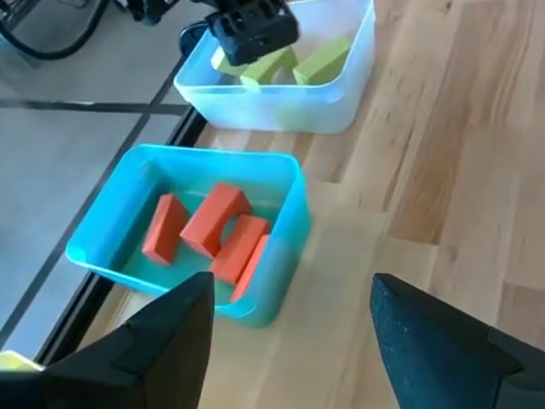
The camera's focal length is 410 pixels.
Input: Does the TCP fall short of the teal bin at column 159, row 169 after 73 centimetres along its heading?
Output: nope
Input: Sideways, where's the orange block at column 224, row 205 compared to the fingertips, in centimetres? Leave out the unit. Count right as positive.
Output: -4
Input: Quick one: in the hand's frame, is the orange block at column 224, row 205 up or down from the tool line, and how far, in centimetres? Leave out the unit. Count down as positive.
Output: 5
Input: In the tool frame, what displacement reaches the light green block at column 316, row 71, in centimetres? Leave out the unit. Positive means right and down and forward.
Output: 4, -6, 34
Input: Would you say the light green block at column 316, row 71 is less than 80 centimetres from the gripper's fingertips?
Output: yep
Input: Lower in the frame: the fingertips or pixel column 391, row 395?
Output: pixel column 391, row 395
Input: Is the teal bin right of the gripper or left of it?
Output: left
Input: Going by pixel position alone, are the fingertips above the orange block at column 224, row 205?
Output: nope
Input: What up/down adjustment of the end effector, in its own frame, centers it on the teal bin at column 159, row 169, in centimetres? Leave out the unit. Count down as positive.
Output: 4
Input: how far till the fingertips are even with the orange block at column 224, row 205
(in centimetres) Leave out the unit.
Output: 24
